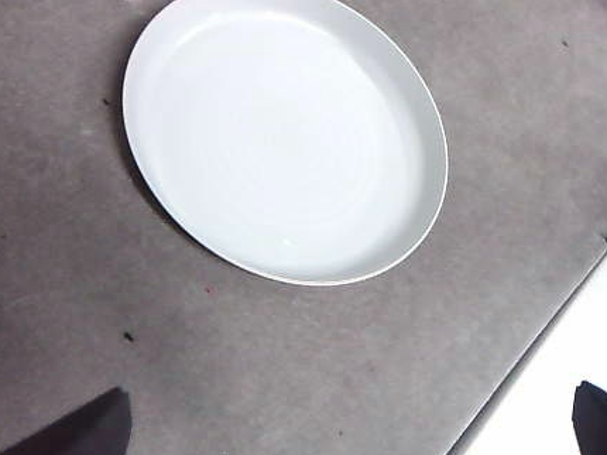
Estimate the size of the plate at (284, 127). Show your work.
True size ≈ 18.6 cm
Edges: (163, 10), (407, 255)
Size in pixels = sqrt((407 - 163)^2 + (255 - 10)^2) = 346 px
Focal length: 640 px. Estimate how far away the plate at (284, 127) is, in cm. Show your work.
Distance = focal length * true size / size in pixels = 640 * 18.6 / 346 = 34.4 cm
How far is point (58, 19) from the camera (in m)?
0.333
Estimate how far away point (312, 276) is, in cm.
33.7
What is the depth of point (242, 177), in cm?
34.3
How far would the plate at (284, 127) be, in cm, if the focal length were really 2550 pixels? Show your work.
Distance = focal length * true size / size in pixels = 2550 * 18.6 / 346 = 137.1 cm
